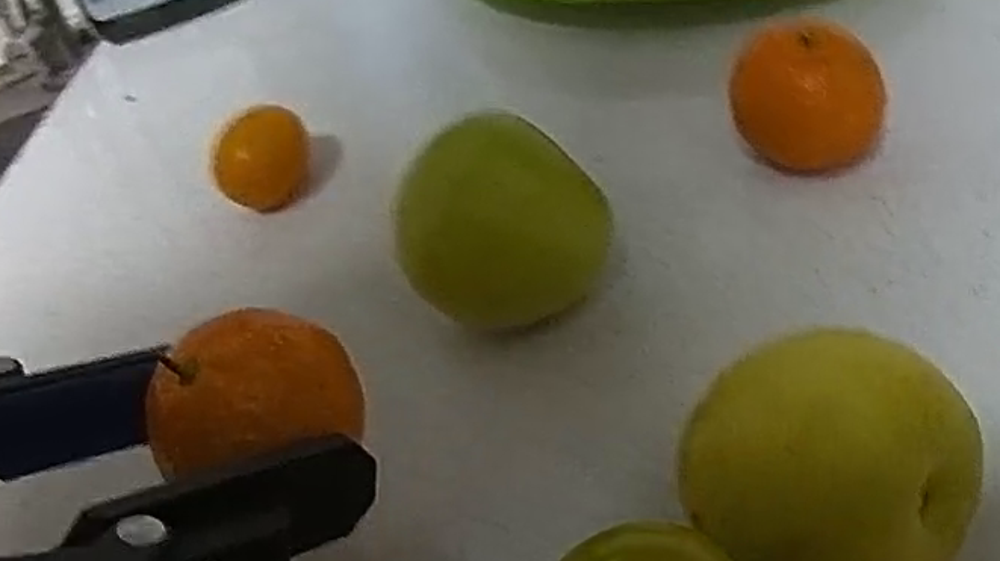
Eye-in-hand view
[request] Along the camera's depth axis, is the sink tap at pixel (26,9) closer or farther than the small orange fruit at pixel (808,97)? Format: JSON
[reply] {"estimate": "farther"}
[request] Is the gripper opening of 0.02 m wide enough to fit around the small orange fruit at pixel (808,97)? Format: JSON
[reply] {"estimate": false}
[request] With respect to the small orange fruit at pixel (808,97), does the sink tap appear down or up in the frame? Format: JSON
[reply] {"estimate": "up"}
